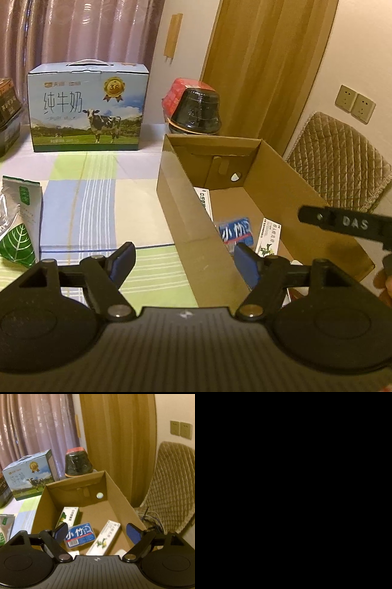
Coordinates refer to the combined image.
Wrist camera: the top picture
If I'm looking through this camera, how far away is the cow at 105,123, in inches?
About 18 inches.
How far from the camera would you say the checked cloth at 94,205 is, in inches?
About 15 inches.
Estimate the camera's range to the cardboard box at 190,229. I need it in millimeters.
About 287 millimeters.
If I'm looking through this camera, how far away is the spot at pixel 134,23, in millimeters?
About 1002 millimeters.
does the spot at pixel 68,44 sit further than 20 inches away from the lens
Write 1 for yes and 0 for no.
1
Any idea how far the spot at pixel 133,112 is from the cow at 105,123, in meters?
About 0.07 meters.
